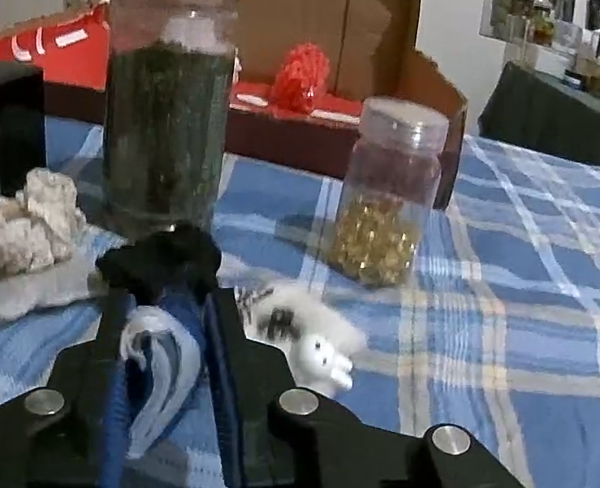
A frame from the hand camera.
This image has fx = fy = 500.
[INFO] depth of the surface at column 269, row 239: 25.1 centimeters
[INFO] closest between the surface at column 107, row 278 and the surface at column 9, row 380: The surface at column 9, row 380
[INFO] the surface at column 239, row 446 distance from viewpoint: 7.6 centimeters
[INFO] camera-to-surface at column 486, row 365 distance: 19.4 centimeters
